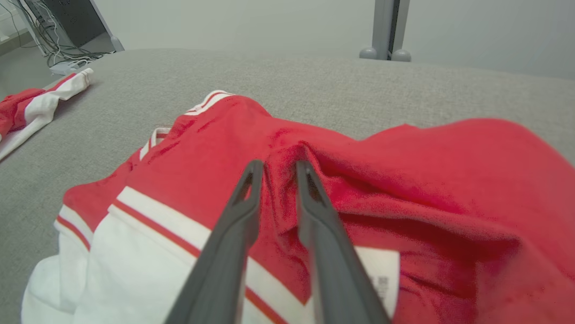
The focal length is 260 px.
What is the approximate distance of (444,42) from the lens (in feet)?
1.668

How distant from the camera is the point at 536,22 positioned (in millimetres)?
419

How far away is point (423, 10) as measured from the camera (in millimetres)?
486

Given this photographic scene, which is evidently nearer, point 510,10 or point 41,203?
point 41,203

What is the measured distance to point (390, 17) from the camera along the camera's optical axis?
0.528 metres

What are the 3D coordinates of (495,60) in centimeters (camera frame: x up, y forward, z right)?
(19.6, 48.8, 40.1)

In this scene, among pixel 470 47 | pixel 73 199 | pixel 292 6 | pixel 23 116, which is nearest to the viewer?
pixel 73 199

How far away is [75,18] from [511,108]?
8.036 feet

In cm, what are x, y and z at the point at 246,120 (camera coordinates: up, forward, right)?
(2.8, 17.2, -2.7)

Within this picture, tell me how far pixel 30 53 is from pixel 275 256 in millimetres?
2906

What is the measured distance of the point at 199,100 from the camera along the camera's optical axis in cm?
27.4

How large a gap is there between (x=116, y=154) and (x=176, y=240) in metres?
0.153

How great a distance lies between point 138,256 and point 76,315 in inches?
1.57

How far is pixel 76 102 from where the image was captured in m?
0.327

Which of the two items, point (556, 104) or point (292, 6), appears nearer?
point (556, 104)

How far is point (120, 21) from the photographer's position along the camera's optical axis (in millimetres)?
904

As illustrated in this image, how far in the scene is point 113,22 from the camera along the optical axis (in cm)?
92.7
